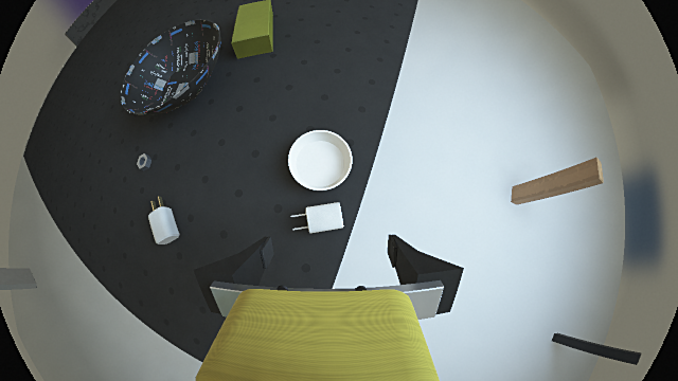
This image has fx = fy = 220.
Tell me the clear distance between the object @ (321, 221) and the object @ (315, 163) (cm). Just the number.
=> 1.4
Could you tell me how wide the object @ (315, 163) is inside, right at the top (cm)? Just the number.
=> 6.2
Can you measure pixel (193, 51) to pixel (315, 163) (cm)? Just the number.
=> 26.8
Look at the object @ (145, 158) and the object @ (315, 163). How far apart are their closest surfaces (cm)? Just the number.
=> 20.0
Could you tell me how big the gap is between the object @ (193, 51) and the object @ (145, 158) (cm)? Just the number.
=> 5.2
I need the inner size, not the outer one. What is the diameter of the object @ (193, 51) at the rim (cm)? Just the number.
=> 15.8
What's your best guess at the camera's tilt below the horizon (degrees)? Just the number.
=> 78
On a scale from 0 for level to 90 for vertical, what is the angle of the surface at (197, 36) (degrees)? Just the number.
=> 57
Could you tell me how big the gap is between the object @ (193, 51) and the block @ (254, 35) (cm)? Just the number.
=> 1.7
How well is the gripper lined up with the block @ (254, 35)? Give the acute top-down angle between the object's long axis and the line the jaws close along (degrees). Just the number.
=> 82
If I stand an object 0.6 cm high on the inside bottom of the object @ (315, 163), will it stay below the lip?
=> yes
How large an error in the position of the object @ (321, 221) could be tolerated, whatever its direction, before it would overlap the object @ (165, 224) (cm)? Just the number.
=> 13.7
